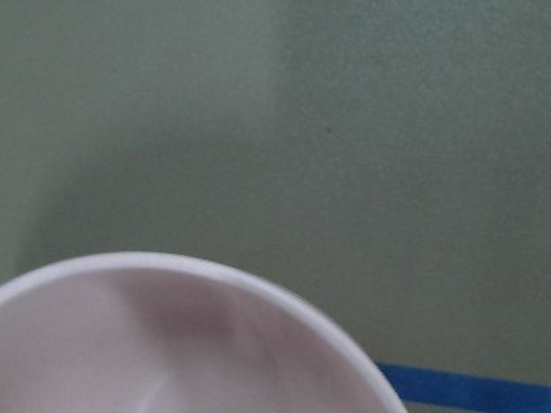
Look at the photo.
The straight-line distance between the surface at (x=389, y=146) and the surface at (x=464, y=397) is 73 millimeters.
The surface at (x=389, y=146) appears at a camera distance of 172 millimeters.
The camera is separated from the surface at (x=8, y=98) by 191 millimeters.
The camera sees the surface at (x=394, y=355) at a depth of 173 millimeters.
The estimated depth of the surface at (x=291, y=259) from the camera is 177 millimeters.
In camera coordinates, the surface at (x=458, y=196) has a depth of 169 millimeters.
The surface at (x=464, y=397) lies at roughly 169 millimeters from the camera.
